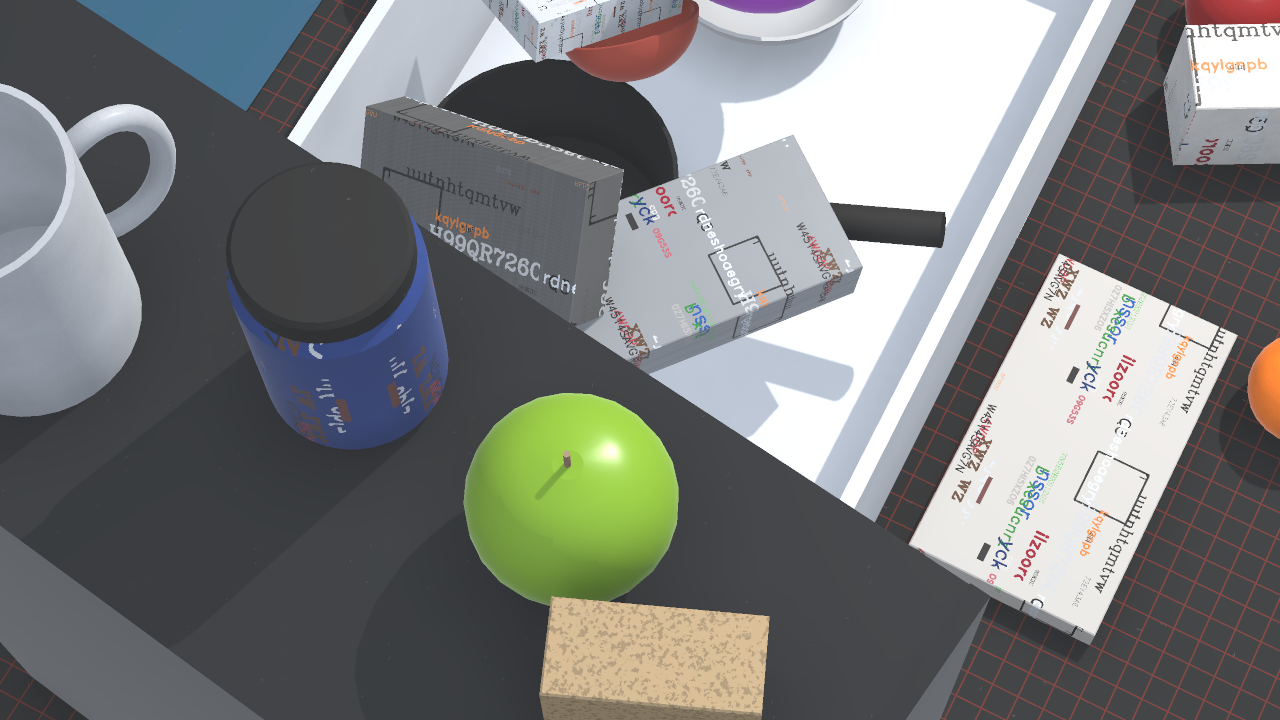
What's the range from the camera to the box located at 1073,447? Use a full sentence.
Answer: Relative to the camera, the box located at 1073,447 sits at a depth of 1.45 meters.
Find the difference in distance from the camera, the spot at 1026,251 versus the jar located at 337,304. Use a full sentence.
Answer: The spot at 1026,251 is more remote from the camera than the jar located at 337,304 by 0.74 meters.
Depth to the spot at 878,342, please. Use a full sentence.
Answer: From the lens, the spot at 878,342 is about 1.50 meters away.
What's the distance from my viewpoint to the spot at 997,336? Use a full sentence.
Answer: The spot at 997,336 appears at a camera distance of 1.51 meters.
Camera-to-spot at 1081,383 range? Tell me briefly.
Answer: The spot at 1081,383 is at a depth of 1.47 meters.
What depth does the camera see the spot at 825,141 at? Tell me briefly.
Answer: The camera depth at the spot at 825,141 is 1.56 meters.
